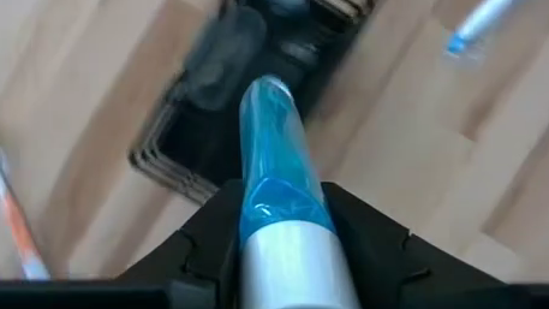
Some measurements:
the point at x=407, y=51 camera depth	12.4 inches
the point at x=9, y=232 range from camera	11.6 inches
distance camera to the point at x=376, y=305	2.8 inches
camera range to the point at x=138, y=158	11.9 inches
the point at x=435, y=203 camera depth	12.8 inches
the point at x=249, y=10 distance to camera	8.4 inches
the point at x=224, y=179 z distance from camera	11.9 inches
